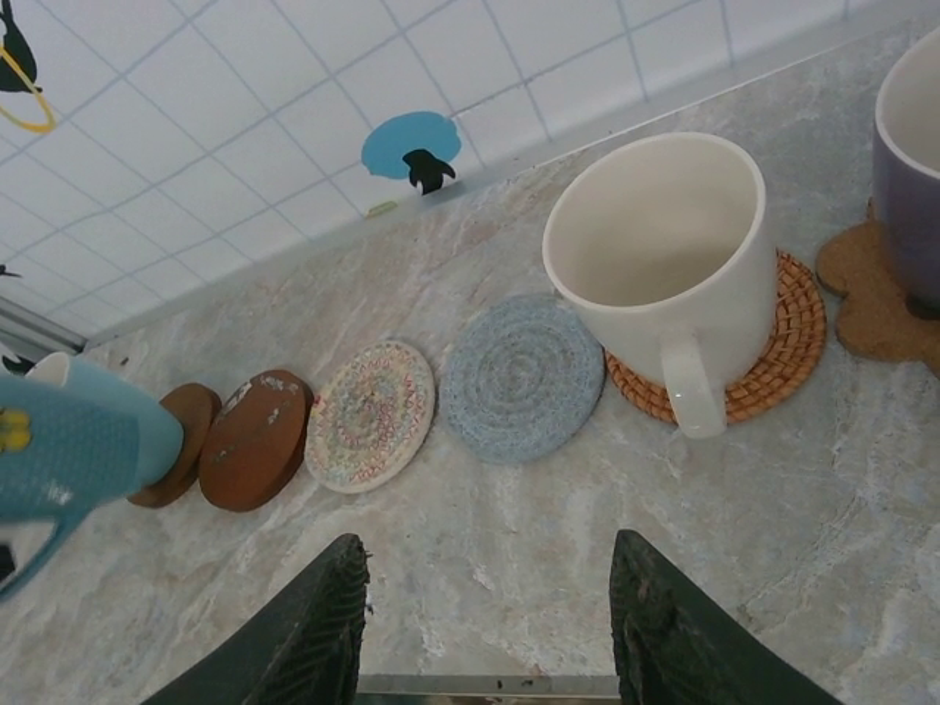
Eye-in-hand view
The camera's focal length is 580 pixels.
Question: Relative to the gripper, how far over to the left or right is the purple cup seen at (914, 176)?
Answer: right by 14.1 cm

Question: to reach the cream mug seen at (661, 250) do the jaws go right?
Answer: yes

Question: Does the blue cup seen at (74, 441) lie left or right of the jaws?
Answer: left

Question: how far the blue-grey coaster seen at (525, 376) from gripper fingers
Answer: approx. 24.0 cm

Question: How far should the fingers shift up or down, in the wrist frame, to be in line with the purple cup seen at (914, 176)?
Answer: up by 4.3 cm

Question: Looking at the gripper, is the patterned coaster seen at (370, 414) off to its left or its right?
Answer: left

Question: How far does the hand have to reach forward to get level with the blue cup seen at (74, 441)?
Answer: approx. 16.4 cm

Question: Report the depth value at the patterned coaster seen at (370, 414).
Answer: approx. 38.1 cm

